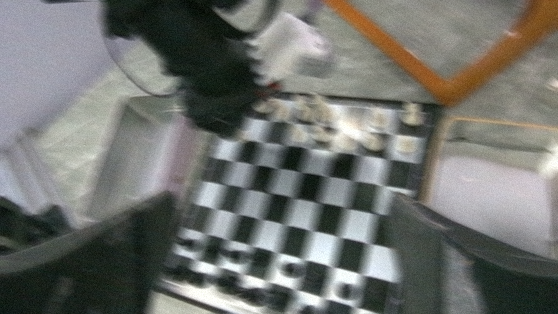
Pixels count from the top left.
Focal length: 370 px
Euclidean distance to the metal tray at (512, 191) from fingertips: 0.313 meters.
